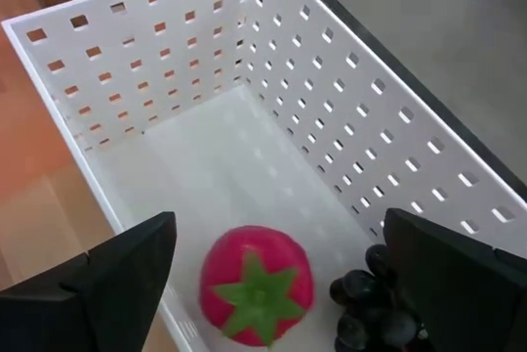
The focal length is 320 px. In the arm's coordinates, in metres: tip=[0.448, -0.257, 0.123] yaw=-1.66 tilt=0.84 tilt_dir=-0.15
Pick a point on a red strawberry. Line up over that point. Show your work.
Red strawberry: at (257, 285)
Spot straight below the gripper: (274, 255)
Error right in the picture ≈ -0.008 m
Error up in the picture ≈ -0.014 m
Picture right, in the arm's axes = (cos(yaw), sin(yaw)) = (cos(-1.66), sin(-1.66)) = (-0.089, -0.996)
Picture up, in the arm's axes = (-sin(yaw), cos(yaw)) = (0.996, -0.089)
Move = error right × picture right + error up × picture up = -0.008 × (-0.089, -0.996) + (-0.014) × (0.996, -0.089) = (-0.013, 0.009) m
Target = tip + move = (0.448, -0.257) + (-0.013, 0.009) = (0.435, -0.248) m
Length of the move = √((-0.013)² + 0.009²) = 0.016 m
Lined up to begin with (within 0.02 m)? 0.016 < 0.02, so yes
